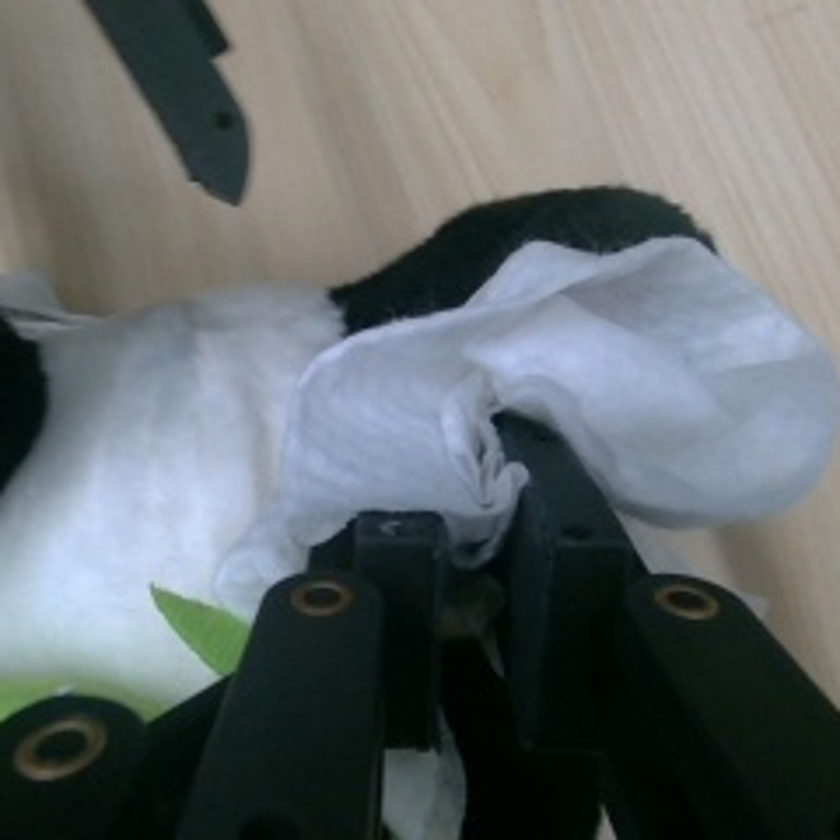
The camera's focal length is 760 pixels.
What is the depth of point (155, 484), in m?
0.114
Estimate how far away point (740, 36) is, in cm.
22.6
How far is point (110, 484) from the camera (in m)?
0.113
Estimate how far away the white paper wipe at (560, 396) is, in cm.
9.3
